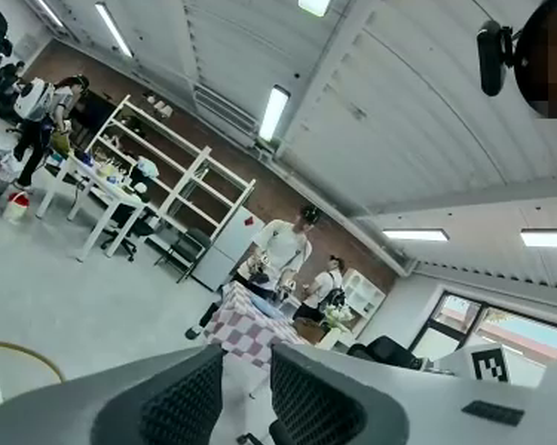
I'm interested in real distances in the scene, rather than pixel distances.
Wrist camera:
measured distance the spot at (158, 208) to the spot at (259, 319) - 3.5 m
the spot at (366, 209) distance from viewpoint - 4.1 m
point-to-point distance the spot at (366, 209)–the spot at (49, 278) - 4.5 m
the spot at (49, 278) range from camera - 1.1 m
